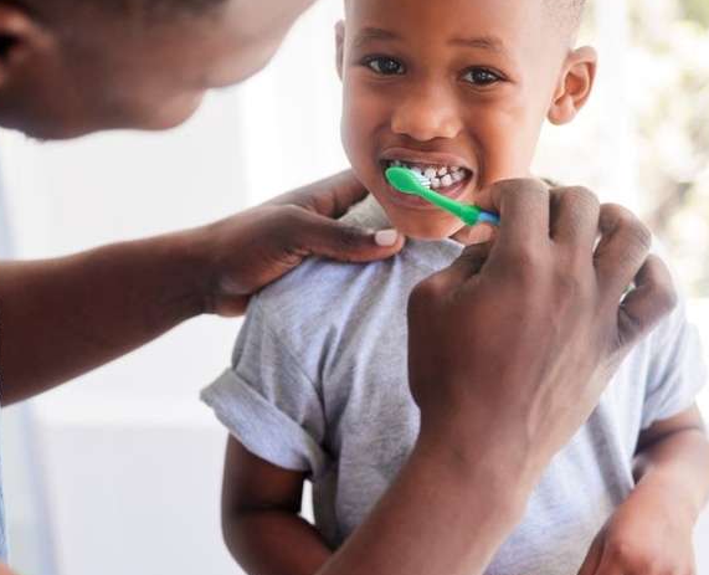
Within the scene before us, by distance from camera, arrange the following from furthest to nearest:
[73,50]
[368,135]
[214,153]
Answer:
1. [214,153]
2. [368,135]
3. [73,50]

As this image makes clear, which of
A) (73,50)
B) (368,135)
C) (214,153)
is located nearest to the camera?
(73,50)

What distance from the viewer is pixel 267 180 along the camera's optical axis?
1.56 metres

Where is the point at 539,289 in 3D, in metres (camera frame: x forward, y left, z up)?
(0.65, -0.10, 0.00)

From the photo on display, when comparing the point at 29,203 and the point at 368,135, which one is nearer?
the point at 368,135

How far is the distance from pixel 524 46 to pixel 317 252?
22 cm

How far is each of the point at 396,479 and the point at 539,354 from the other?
0.33ft

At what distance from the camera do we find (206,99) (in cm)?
150

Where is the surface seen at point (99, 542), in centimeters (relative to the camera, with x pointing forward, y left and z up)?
(163, 33, -33)

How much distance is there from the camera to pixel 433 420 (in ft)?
2.12

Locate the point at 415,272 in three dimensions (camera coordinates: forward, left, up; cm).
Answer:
(93, -5, 1)

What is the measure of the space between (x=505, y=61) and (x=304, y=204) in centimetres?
21

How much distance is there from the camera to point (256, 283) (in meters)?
0.94

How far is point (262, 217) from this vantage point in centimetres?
95

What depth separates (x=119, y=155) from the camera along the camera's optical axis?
153 centimetres

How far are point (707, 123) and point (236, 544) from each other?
1.00 meters

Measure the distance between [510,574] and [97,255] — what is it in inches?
16.1

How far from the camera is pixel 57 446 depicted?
160cm

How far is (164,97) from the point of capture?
1.97 feet

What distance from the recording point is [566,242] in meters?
0.68

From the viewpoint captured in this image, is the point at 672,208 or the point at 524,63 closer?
the point at 524,63

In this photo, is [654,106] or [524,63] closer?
[524,63]

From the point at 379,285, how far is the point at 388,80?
154 mm
